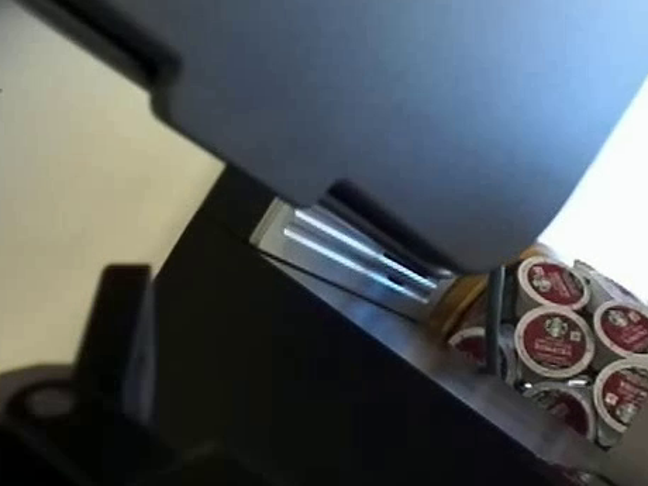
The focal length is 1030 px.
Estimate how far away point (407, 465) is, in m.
0.41
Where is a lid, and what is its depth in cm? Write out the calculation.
Location: (555, 348)
Endpoints: (554, 307), (554, 378)
Apparent size = 378 − 307 = 71 px
Physical size ≈ 4.9 cm
Distance from the camera = focal length × physical size ÷ apparent size = 1030 × 4.9 ÷ 71 = 71.1 cm
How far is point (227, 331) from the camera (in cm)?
47.0
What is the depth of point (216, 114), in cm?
15.0
